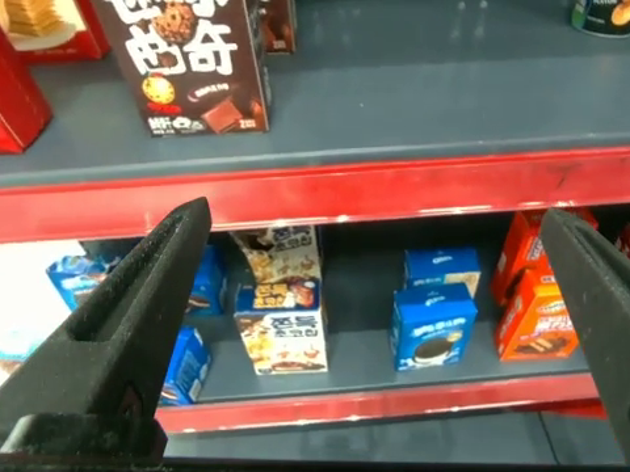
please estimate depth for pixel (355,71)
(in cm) ~36.6 centimeters
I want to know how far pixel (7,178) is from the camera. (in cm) ~28.2 centimeters
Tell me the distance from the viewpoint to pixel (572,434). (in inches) ~31.6 inches
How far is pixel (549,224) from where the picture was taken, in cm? ~11.5 centimeters
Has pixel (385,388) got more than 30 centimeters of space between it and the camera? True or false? true
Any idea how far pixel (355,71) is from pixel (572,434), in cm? ~83.2 centimeters
